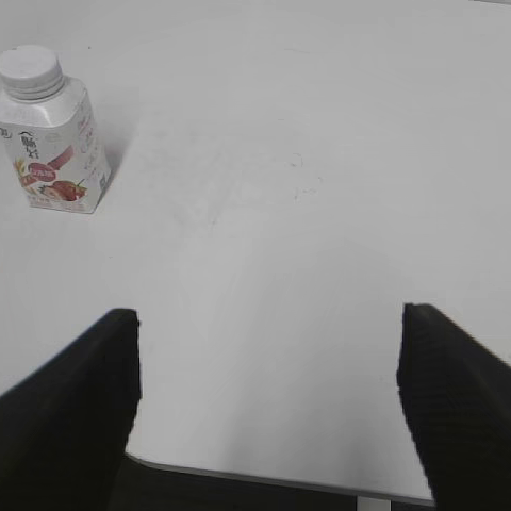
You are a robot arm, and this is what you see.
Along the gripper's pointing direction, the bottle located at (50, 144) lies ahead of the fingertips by 272 mm.
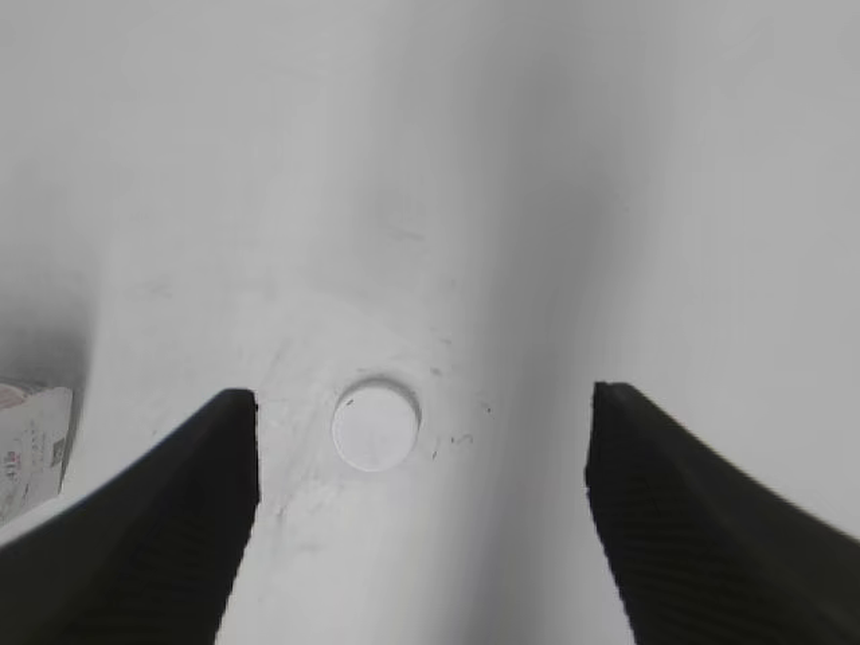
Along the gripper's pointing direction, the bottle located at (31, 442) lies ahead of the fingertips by 123 mm.
